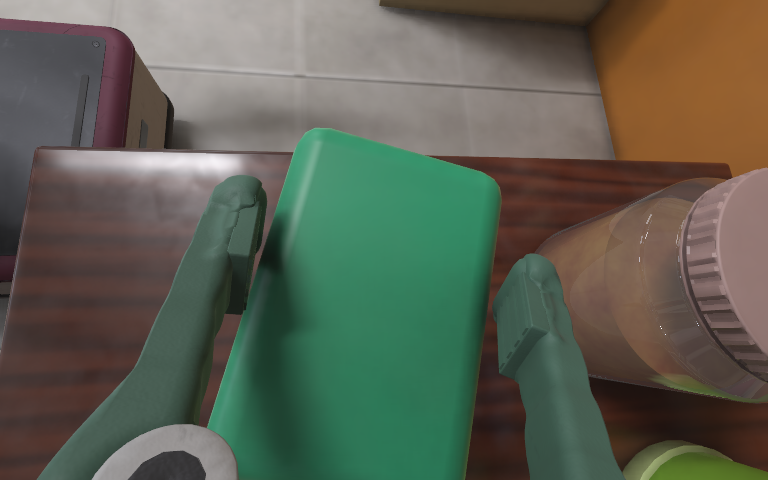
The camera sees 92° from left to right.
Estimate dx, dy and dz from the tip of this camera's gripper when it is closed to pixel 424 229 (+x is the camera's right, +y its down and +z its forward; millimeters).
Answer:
(14, -8, 4)

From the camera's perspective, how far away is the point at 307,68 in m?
0.863

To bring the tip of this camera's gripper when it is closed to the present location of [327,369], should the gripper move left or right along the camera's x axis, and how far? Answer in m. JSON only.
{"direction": "left", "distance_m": 0.020}

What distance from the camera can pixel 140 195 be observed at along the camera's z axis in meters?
0.270

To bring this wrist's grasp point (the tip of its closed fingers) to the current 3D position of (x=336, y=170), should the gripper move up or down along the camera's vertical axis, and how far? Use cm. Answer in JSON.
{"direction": "up", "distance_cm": 3.0}

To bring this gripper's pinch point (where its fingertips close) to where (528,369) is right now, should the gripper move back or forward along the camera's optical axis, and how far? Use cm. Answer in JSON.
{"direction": "back", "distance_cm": 3.1}

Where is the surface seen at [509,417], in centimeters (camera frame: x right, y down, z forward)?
(9.5, 13.4, 27.8)

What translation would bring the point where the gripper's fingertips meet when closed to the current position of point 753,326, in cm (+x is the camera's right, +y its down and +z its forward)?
(15.5, 3.3, 2.1)

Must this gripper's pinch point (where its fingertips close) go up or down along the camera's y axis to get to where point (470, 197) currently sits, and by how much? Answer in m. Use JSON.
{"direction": "up", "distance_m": 0.021}

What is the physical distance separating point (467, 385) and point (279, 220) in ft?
0.292

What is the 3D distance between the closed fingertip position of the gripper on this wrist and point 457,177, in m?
0.042

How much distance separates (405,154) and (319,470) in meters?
0.114

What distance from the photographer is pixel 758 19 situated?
0.647m

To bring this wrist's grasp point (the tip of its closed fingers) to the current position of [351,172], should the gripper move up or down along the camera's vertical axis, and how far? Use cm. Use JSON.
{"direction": "up", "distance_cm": 2.9}

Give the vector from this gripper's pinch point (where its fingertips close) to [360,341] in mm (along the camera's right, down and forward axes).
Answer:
(-10, 31, -10)

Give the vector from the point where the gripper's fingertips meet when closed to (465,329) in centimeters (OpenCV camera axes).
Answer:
(2.8, 2.8, -0.3)

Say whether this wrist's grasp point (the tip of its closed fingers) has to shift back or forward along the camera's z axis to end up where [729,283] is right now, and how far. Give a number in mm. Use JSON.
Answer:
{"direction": "forward", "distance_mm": 24}

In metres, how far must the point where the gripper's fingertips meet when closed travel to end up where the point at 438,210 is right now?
0.025

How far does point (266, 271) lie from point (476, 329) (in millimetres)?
78

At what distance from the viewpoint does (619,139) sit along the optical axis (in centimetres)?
94.5
